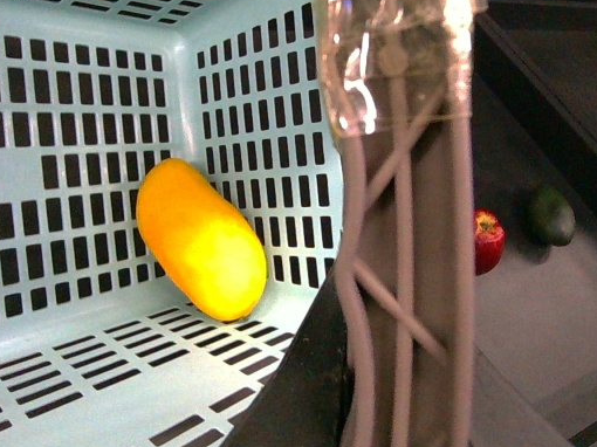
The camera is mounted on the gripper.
> Should someone behind the camera, looking the same way, grab the yellow mango with their left or right hand if they want to reach across their body?
Options: right | left
right
> A person stands across from the camera looking straight at it. To that person, is the dark green fruit seen at (550,218) on the left or right side of the yellow mango?
Options: left | right
left
> Would the yellow mango lead if the yellow mango and the dark green fruit seen at (550,218) got reeled in toward the camera together?
Options: yes | no
yes
